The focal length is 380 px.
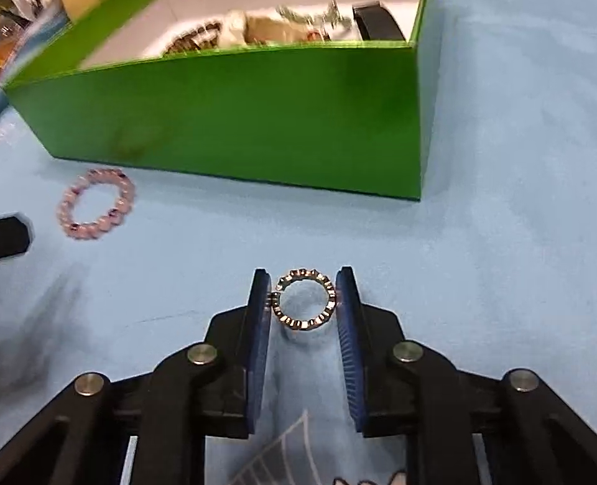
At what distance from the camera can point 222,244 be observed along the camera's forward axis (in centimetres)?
16.9

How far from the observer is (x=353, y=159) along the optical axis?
0.147 metres

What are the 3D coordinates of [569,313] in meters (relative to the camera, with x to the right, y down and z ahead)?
(0.098, 0.030, 0.113)

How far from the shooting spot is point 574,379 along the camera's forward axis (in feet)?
0.330

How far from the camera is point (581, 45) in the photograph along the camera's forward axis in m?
0.187

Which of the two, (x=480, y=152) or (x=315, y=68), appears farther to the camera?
(x=480, y=152)

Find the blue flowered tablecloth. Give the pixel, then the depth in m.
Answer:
(561, 176), 0.143 m

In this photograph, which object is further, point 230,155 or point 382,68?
point 230,155

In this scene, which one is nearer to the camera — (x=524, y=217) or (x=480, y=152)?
(x=524, y=217)

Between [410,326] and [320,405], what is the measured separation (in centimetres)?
4.2

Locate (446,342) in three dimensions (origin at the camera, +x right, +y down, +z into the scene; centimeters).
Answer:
(5.0, 3.6, 12.3)

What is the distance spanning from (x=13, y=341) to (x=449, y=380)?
0.690 ft

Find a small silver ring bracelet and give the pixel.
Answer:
(303,300)

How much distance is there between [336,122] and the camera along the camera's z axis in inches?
5.23

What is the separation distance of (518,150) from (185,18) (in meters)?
0.340

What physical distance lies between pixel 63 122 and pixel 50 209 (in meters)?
0.059

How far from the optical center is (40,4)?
0.369 m

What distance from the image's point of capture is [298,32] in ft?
0.733

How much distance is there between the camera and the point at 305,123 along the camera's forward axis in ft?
0.454
